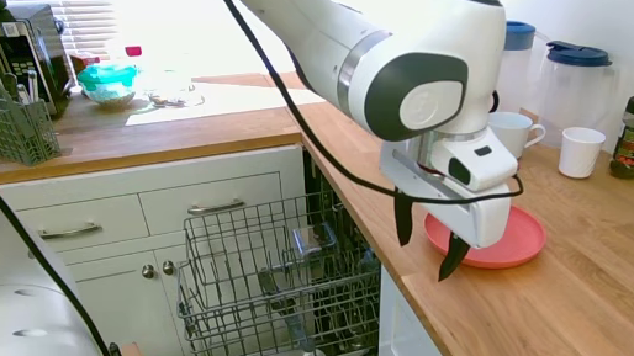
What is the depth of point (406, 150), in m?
0.601
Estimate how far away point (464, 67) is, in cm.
44.1
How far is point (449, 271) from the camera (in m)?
0.633
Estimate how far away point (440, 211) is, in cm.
58.4
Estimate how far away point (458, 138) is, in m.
0.510
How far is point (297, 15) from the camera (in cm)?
45.1
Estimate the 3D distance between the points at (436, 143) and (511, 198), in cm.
10.5
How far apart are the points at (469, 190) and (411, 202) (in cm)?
14.6
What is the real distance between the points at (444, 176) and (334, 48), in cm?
19.2
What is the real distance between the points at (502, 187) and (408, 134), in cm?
14.0
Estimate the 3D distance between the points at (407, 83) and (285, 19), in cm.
13.5
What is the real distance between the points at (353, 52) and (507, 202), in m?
0.232
